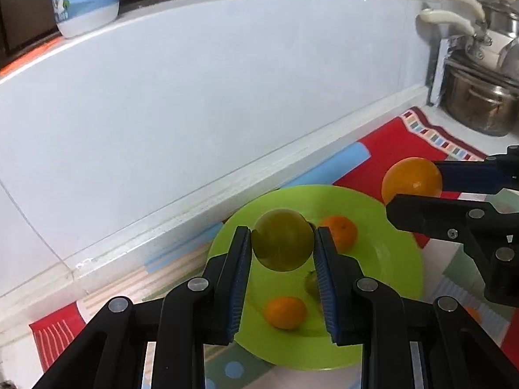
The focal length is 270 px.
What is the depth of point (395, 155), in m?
0.41
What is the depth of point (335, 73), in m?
0.34
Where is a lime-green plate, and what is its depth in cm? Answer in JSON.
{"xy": [386, 252], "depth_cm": 26.2}
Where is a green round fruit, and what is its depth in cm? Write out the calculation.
Position in the image: (281, 237)
Opposite edges: (282, 208), (282, 271)
Apparent size = 271 - 208 = 63 px
Physical size ≈ 2.8 cm
Distance from the camera = focal length × physical size / apparent size = 270 × 2.8 / 63 = 12.0 cm
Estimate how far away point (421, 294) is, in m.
0.21
